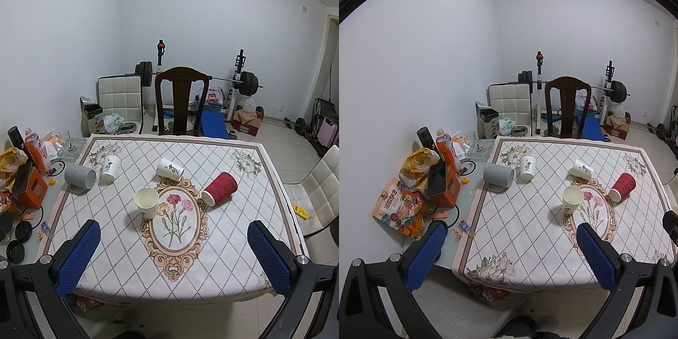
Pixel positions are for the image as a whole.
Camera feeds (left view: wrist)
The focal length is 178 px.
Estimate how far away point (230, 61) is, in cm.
202.5
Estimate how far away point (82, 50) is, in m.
0.949
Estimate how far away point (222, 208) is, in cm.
60.2
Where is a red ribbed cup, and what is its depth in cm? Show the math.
Location: (219, 188)
Edge pixels: (206, 204), (233, 177)
Size in the image = sqrt((233 - 206)^2 + (204 - 177)^2) = 38 px
Actual size: about 13.1 cm
Depth = focal length * actual size / size in the image = 178 * 13.1 / 38 = 61.4 cm
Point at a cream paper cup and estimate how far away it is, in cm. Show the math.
Location: (146, 203)
Edge pixels: (143, 213), (148, 187)
Size in the image = sqrt((148 - 143)^2 + (213 - 187)^2) = 26 px
Actual size: about 8.2 cm
Depth = focal length * actual size / size in the image = 178 * 8.2 / 26 = 56.1 cm
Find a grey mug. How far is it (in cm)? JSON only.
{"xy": [79, 176], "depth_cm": 57.6}
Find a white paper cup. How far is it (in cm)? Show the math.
Location: (170, 169)
Edge pixels: (157, 165), (181, 177)
Size in the image = sqrt((181 - 157)^2 + (177 - 165)^2) = 27 px
Actual size: about 9.6 cm
Depth = focal length * actual size / size in the image = 178 * 9.6 / 27 = 63.3 cm
